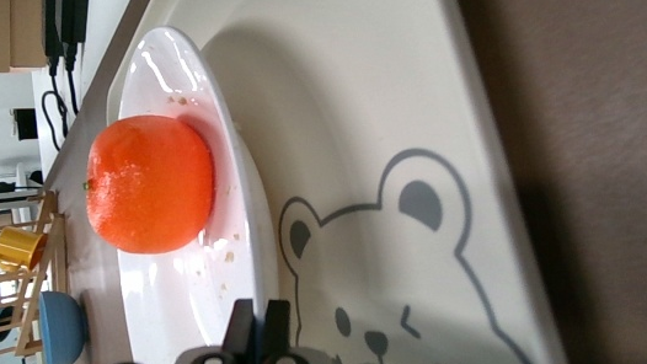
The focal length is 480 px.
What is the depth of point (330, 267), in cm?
18.4
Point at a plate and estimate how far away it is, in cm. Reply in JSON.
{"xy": [182, 290], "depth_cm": 29.8}
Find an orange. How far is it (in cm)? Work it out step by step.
Location: (149, 186)
Endpoints: (150, 116), (150, 252)
Apparent size = 252 - 116 = 136 px
True size ≈ 6.8 cm
Depth = focal length * true size / apparent size = 480 * 6.8 / 136 = 24.0 cm
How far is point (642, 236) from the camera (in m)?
0.096
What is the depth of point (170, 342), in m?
0.298
